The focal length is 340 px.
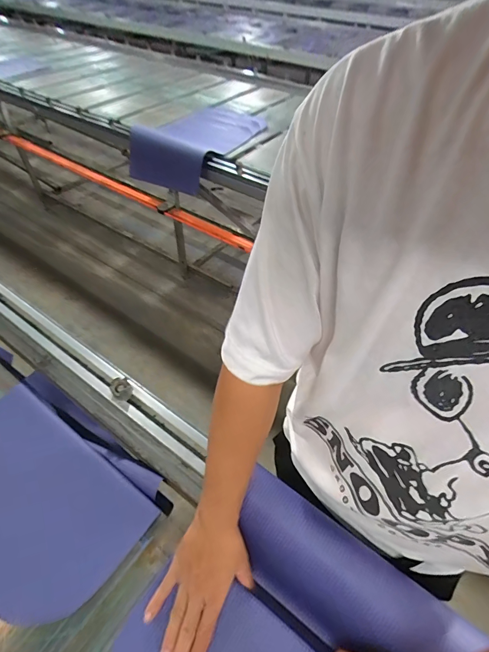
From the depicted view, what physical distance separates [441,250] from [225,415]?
302mm

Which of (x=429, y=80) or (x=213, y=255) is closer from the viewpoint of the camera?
(x=429, y=80)

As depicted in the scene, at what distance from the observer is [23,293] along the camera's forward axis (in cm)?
189.2

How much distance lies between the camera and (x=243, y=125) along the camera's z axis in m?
1.83

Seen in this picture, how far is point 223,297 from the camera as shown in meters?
1.81

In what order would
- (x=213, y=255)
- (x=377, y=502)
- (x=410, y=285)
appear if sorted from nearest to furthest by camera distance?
(x=410, y=285) → (x=377, y=502) → (x=213, y=255)

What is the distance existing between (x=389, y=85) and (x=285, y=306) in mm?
177

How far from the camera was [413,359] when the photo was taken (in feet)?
0.83

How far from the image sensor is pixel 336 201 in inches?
9.60

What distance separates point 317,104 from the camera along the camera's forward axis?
9.40 inches

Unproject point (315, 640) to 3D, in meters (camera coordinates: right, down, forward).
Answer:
(0.094, 0.419, 0.451)

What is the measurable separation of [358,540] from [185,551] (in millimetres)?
251

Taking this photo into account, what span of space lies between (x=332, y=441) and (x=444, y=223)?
0.30 meters

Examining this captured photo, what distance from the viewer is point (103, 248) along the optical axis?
7.212ft

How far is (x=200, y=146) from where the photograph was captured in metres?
1.65

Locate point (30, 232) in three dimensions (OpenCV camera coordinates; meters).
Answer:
(-1.439, -0.630, 2.281)

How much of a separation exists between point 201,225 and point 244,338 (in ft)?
4.37

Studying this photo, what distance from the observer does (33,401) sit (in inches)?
25.82

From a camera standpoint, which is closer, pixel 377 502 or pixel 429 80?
pixel 429 80

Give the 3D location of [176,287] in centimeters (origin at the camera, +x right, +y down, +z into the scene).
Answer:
(-42.1, -23.7, 208.9)

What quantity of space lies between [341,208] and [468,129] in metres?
0.08

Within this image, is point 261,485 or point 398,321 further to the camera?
point 261,485

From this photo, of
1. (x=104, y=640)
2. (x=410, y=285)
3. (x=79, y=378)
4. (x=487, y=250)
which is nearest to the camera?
(x=487, y=250)
